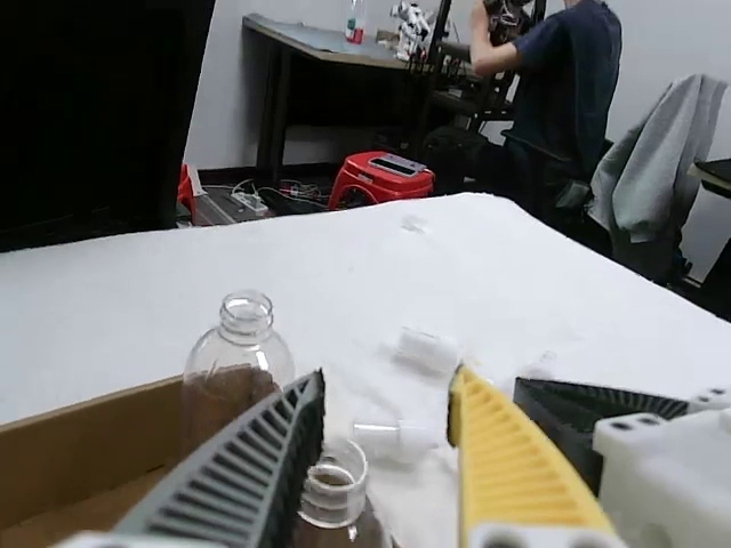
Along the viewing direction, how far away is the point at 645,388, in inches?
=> About 14.8 in
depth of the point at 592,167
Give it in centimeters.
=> About 153.0 cm
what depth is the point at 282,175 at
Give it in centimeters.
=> About 225.6 cm
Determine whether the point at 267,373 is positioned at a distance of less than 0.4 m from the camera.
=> Yes
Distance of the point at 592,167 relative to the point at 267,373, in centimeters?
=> About 155.1 cm
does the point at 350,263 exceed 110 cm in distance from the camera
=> No
